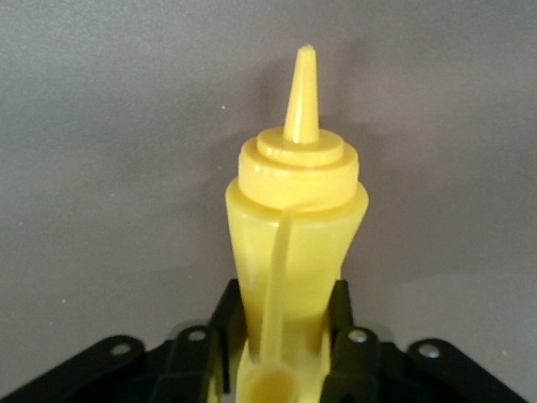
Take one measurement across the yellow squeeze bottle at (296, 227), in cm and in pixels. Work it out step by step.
Physical size ≈ 4.0 cm
Edges: (230, 231), (359, 224)
Size in pixels = √((359 - 230)² + (231 - 224)²) = 129 px
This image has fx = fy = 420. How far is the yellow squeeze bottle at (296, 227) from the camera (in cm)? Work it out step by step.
Distance from the camera = focal length × physical size / size in pixels = 420 × 4.0 / 129 = 13.0 cm
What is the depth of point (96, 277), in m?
0.179
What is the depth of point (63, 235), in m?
0.172
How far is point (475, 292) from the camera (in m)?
0.181
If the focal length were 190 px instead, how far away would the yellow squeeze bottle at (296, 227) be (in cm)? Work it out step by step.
Distance from the camera = focal length × physical size / size in pixels = 190 × 4.0 / 129 = 5.9 cm
